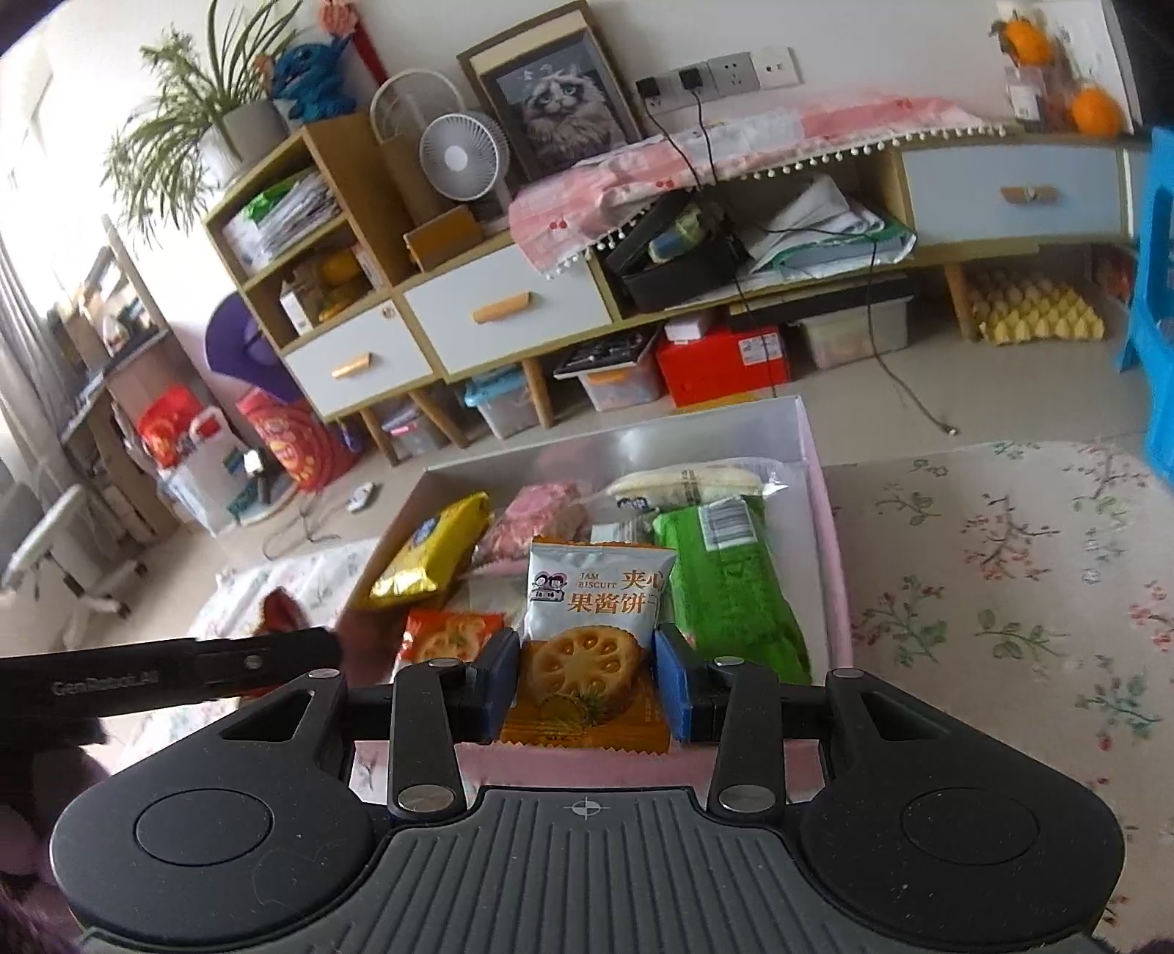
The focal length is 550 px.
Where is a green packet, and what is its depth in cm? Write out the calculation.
Position in the image: (723, 584)
Edge pixels: (674, 614), (779, 586)
Apparent span = √((779 − 674)² + (614 − 586)²) = 109 px
True span ≈ 4.2 cm
Depth = focal length × true span / apparent span = 550 × 4.2 / 109 = 21.2 cm
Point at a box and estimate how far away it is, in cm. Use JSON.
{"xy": [727, 362], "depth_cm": 93.5}
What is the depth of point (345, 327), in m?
1.034
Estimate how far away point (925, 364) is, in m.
0.816
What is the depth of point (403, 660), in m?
0.247
